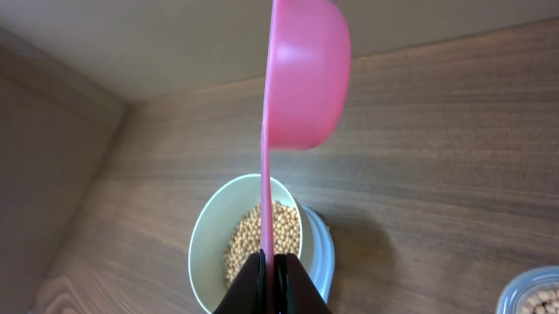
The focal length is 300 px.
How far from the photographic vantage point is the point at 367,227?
1.193 ft

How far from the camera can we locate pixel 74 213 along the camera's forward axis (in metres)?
0.87

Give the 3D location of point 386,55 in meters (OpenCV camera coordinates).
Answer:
(0.164, -0.155, 0.454)

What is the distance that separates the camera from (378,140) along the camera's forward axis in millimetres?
404

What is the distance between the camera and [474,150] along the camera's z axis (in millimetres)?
331

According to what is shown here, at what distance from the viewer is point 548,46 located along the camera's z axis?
0.33m

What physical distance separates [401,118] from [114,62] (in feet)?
2.31

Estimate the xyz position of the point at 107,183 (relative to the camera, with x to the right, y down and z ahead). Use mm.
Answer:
(-493, 77, 831)

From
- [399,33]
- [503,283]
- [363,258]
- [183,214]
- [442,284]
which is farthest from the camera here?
[183,214]

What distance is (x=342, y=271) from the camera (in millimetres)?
358

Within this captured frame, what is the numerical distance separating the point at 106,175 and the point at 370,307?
81.9 centimetres

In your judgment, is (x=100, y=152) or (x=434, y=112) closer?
(x=434, y=112)

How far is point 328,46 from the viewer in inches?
4.48

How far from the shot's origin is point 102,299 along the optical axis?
2.029 feet

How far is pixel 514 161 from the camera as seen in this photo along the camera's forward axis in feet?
1.00

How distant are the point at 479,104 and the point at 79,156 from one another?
1.00 m

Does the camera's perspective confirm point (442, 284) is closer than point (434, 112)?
Yes

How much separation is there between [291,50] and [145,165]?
2.371 feet

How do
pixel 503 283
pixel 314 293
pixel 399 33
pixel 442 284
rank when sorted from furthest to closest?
pixel 399 33 → pixel 442 284 → pixel 503 283 → pixel 314 293

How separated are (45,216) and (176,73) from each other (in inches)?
22.58

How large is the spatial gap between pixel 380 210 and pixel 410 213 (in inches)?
1.37

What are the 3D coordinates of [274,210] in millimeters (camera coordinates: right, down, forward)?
(-6, 71, 386)
